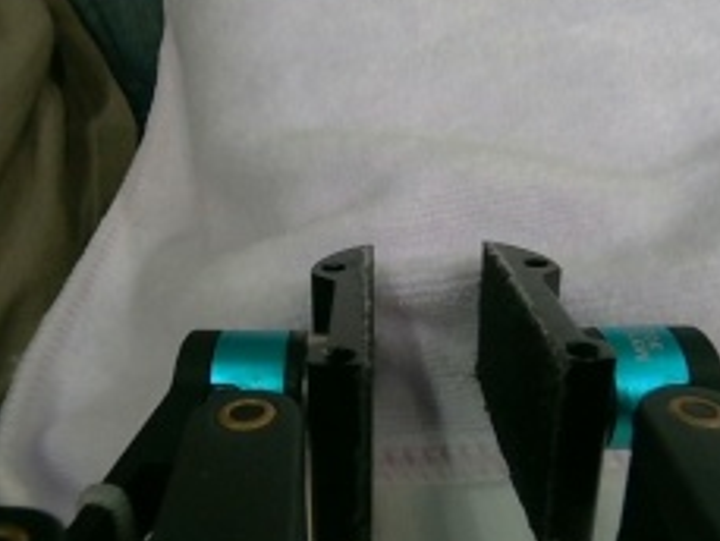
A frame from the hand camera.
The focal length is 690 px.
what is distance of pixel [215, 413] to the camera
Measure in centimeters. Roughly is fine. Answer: Around 7 cm.
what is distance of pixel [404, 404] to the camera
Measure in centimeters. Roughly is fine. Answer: Around 11 cm.
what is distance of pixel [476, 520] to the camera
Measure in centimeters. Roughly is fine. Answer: Around 10 cm.
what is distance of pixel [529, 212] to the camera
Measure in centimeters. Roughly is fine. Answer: Around 11 cm.
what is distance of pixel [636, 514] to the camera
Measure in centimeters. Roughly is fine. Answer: Around 7 cm.
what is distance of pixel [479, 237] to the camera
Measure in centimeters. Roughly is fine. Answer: Around 11 cm.
